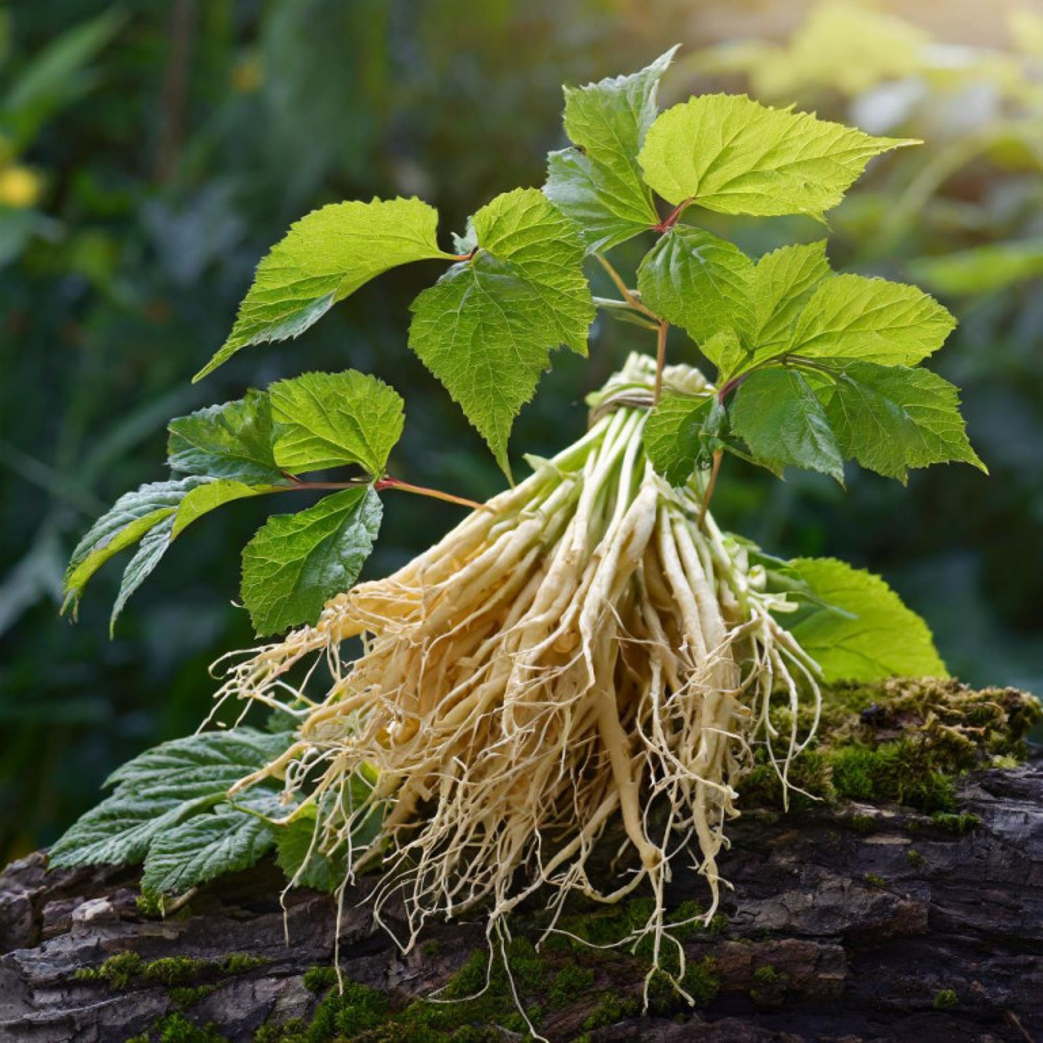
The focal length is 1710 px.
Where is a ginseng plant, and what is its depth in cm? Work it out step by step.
Location: (566, 561)
Edges: (179, 894), (872, 140)
Span in pixels = √((872 − 179)² + (894 − 140)²) = 1024 px
Real span ≈ 34.6 cm
Distance = focal length × real span / span in pixels = 1710 × 34.6 / 1024 = 57.8 cm
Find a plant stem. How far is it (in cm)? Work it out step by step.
Location: (379, 488)
Edges: (276, 490), (482, 504)
Span in pixels = √((482 − 276)² + (504 − 490)²) = 206 px
Real span ≈ 7.1 cm
Distance = focal length × real span / span in pixels = 1710 × 7.1 / 206 = 58.9 cm
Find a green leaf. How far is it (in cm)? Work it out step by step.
Location: (504, 311)
Edges: (469, 417), (545, 200)
Span in pixels = √((545 − 469)² + (417 − 200)²) = 230 px
Real span ≈ 7.5 cm
Distance = focal length × real span / span in pixels = 1710 × 7.5 / 230 = 55.8 cm
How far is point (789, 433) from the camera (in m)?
0.556
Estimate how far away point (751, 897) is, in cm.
56.3
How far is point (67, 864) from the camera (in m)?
0.605
